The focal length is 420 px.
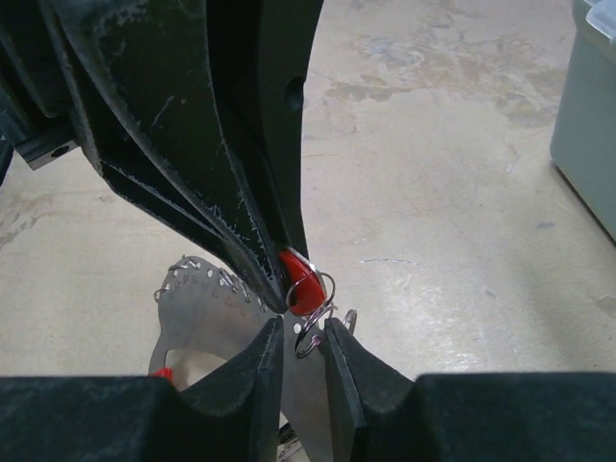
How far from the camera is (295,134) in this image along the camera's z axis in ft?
0.372

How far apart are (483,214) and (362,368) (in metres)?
0.203

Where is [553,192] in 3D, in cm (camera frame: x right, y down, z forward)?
(15.8, -2.4, 26.6)

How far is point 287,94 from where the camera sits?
0.105 metres

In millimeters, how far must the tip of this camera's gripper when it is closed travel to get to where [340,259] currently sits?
108

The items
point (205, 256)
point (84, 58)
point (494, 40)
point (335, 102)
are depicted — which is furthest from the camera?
point (494, 40)

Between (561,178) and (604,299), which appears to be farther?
(561,178)

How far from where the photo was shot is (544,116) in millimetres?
317

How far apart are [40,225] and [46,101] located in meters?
0.262

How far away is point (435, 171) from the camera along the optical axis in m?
0.292

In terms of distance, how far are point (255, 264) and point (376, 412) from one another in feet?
0.289

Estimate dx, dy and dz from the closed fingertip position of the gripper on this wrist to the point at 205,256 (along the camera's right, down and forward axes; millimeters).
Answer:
(-63, -12, 116)

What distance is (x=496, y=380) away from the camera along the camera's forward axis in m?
0.034

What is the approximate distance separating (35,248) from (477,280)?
292 mm

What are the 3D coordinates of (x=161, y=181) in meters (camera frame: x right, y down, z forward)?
(-0.043, -0.015, 0.124)

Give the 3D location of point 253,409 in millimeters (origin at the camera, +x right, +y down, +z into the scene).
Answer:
(-8, 27, 62)

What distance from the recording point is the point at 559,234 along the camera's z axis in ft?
0.803

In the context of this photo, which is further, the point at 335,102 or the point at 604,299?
the point at 335,102

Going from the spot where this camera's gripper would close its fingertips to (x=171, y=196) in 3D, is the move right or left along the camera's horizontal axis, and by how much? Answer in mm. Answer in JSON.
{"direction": "left", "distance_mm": 39}

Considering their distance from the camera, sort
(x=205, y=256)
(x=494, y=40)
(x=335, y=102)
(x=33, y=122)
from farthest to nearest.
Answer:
(x=494, y=40), (x=335, y=102), (x=205, y=256), (x=33, y=122)

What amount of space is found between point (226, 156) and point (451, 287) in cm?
17.1

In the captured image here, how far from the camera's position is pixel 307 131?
1.118 ft

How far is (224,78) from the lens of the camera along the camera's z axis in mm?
98

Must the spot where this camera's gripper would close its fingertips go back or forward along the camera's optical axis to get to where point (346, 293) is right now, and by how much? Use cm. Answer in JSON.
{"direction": "forward", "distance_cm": 8.9}

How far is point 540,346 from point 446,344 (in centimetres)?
4.5

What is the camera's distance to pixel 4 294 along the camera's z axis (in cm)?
26.8

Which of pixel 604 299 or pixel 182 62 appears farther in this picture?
pixel 604 299
